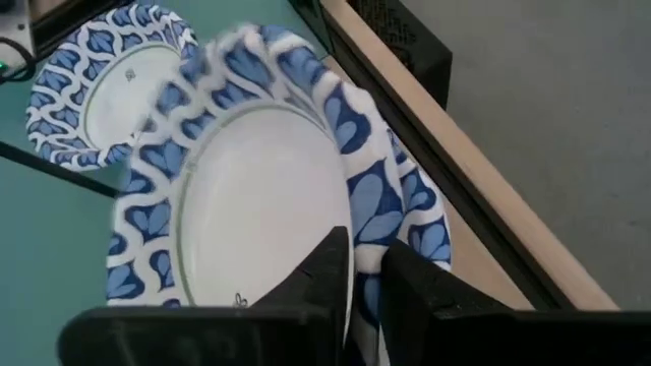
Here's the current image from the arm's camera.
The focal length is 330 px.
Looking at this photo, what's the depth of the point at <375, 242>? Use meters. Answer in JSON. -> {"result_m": 0.087}
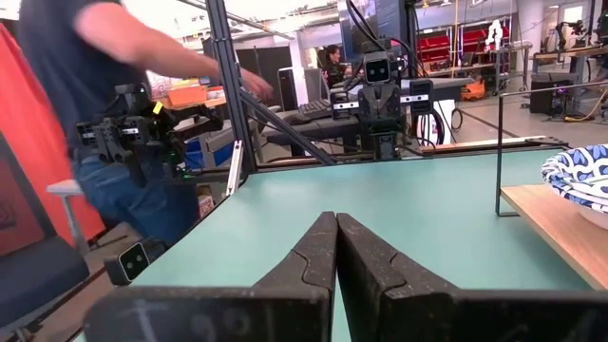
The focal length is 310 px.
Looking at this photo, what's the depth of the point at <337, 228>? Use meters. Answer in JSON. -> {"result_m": 0.090}
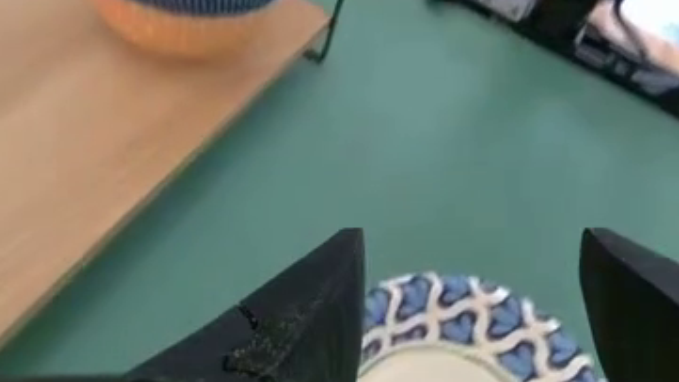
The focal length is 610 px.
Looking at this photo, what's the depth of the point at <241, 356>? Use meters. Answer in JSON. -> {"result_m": 0.065}
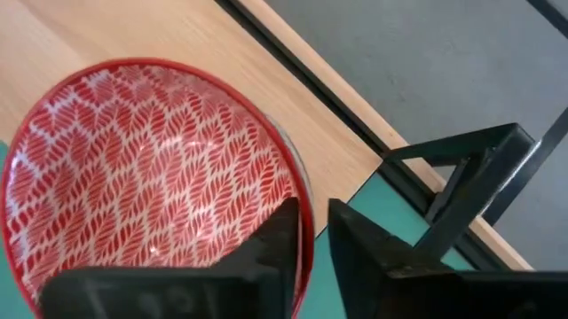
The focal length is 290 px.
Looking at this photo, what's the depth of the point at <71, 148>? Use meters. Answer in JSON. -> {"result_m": 0.115}
